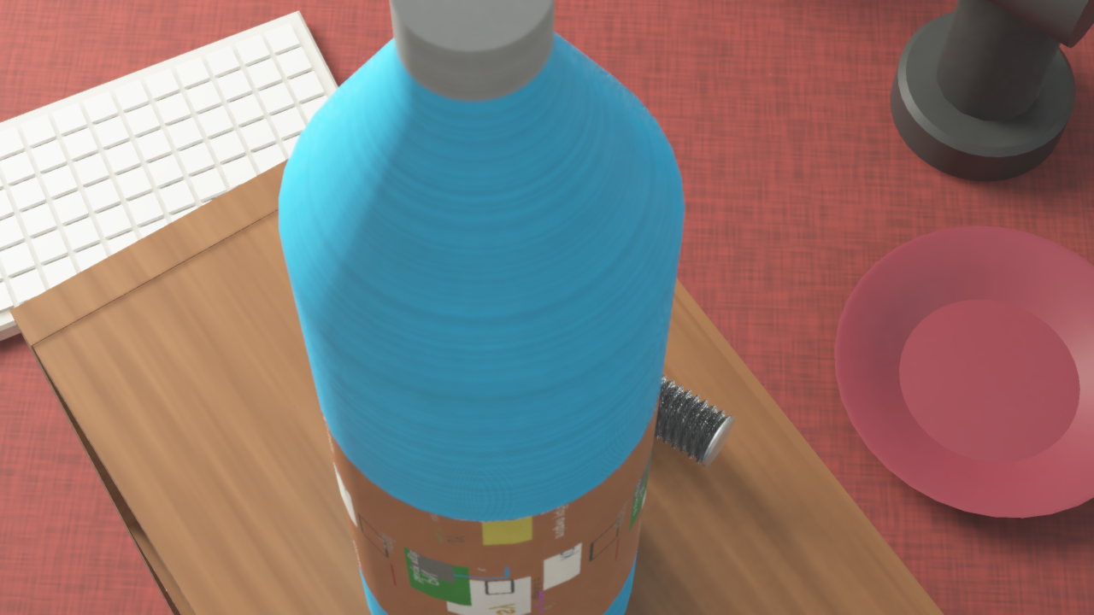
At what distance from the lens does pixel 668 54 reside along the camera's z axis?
3.780 ft

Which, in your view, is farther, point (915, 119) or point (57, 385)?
point (915, 119)

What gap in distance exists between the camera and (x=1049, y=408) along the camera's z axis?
1042 mm

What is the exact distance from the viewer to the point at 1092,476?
3.314ft

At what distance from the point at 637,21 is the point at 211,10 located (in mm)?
260

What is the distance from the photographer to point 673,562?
0.620 metres

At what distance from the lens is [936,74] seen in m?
1.105

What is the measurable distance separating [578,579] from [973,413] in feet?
1.858

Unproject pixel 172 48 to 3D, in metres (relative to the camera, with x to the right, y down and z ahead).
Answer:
(-0.226, -0.157, 1.151)

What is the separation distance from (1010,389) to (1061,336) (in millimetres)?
46

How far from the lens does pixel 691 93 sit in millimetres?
1139

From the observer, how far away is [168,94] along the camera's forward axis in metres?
1.118

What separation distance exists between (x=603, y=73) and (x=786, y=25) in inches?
30.81

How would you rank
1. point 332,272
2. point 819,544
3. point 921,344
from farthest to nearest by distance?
point 921,344
point 819,544
point 332,272

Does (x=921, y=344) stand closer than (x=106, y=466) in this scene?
No

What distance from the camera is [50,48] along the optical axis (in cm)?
115.1

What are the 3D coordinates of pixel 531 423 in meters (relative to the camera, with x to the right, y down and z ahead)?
(-0.003, 0.025, 0.413)
